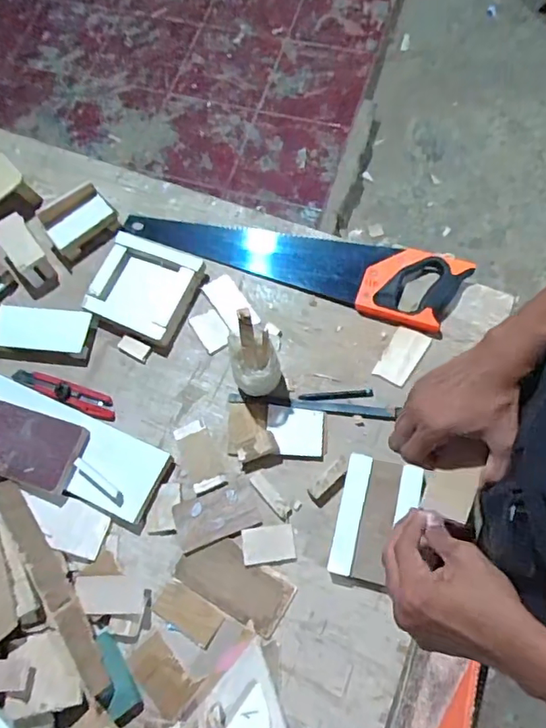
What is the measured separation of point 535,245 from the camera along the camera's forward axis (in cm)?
150.5

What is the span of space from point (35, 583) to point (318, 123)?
1.427 metres

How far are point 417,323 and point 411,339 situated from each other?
24mm

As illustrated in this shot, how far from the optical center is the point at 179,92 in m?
1.626

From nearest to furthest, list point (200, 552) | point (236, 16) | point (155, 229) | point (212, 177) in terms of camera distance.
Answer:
1. point (200, 552)
2. point (155, 229)
3. point (212, 177)
4. point (236, 16)

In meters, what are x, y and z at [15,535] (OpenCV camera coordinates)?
(-0.312, 0.208, 0.635)

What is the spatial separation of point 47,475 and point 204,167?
45.03 inches

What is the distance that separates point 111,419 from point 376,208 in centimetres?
114.5

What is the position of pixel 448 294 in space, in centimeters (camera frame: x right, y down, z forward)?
(25.2, -10.0, 75.0)

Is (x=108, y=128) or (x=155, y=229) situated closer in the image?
(x=155, y=229)

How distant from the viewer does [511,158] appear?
64.83 inches

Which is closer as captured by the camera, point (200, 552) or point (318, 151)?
point (200, 552)

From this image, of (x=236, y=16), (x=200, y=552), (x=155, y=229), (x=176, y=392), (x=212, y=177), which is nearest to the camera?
(x=200, y=552)

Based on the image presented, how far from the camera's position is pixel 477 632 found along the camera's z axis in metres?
0.393

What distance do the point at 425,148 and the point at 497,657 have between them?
64.30 inches

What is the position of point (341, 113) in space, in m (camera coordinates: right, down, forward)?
(0.206, -0.757, 1.582)

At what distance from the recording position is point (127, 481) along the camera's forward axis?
0.670m

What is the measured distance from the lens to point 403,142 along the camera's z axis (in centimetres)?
169.7

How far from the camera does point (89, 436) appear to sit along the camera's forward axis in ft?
2.276

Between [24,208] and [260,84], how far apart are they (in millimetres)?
1055

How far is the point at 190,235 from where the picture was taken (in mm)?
816

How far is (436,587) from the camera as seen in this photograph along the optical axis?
16.12 inches

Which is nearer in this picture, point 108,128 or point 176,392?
point 176,392
